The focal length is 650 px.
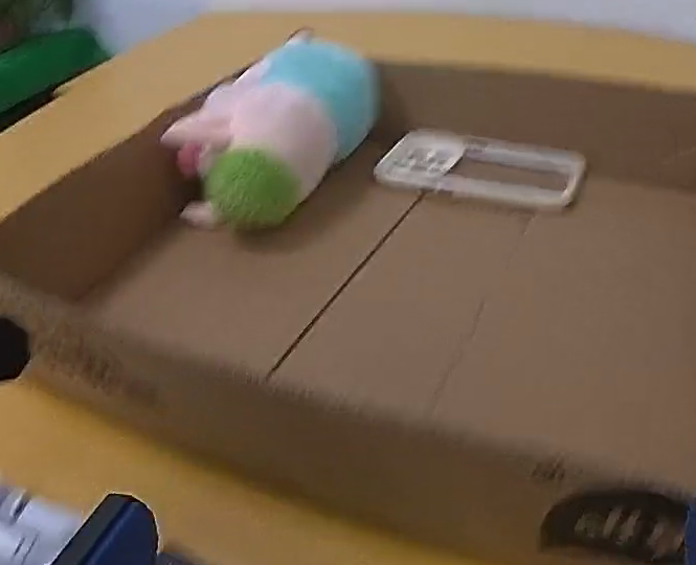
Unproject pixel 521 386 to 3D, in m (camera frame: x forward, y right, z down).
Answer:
(0.315, 0.087, 0.052)

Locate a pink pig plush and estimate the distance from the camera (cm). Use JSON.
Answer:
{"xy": [282, 148], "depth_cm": 41.9}

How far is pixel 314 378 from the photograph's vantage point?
1.108ft

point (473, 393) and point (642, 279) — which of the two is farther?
point (642, 279)

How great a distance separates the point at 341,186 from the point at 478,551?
1.033ft

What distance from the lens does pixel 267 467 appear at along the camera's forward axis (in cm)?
28.0

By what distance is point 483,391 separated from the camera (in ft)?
1.034

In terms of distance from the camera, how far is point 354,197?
0.479m

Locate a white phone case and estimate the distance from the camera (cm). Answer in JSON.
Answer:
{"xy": [480, 168], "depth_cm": 48.4}

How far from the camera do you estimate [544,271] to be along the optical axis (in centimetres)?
38.5

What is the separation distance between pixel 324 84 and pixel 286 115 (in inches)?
1.91

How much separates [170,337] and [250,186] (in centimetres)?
11.0

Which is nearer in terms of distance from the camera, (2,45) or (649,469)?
(649,469)

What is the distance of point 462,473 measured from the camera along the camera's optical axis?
215 millimetres

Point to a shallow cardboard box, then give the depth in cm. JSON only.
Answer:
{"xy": [313, 420], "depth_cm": 23.6}

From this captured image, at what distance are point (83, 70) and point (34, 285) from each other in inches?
42.99

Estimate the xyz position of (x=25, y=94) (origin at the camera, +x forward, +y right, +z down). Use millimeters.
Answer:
(1197, -678, -392)

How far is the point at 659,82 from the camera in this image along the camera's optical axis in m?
0.647

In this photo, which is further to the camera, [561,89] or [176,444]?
[561,89]

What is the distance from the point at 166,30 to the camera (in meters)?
1.081
